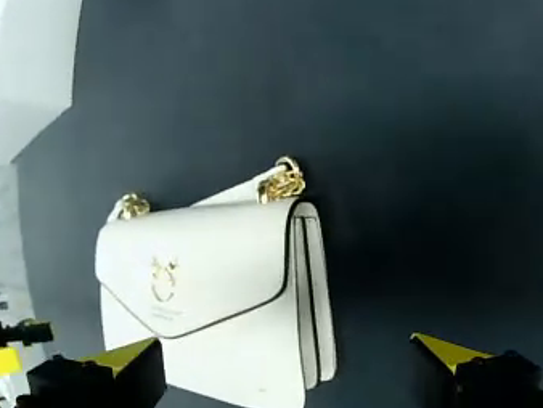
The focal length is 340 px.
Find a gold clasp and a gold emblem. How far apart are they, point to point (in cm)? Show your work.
Gold clasp: pixel (286, 182), depth ≈ 22.4 cm
Gold emblem: pixel (164, 281), depth ≈ 22.7 cm
Gap in the image plane ≈ 11.0 cm
Depth gap = 22.7 - 22.4 = 0.3 cm
Distance = √(gap in the image plane² + depth gap²) = √(11.0² + 0.3²) = 11.0 cm
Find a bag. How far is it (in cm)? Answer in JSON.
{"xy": [222, 278], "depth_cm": 20.2}
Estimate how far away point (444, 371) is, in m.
0.083
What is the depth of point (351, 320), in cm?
22.3
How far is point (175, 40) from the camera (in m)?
0.297
